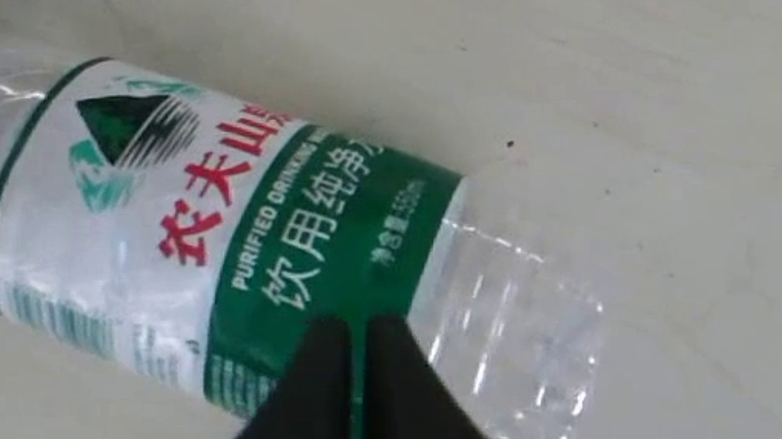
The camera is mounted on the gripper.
how far forward must the claw go to be level with the bottle near (163, 223)
Use m. Return JSON. Answer: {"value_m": 0.053}
Gripper needs to face the bottle near (163, 223). What's the shift across and up/down? Use m. Return JSON. Use signs: + is right and down. Answer: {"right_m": -0.043, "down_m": -0.001}
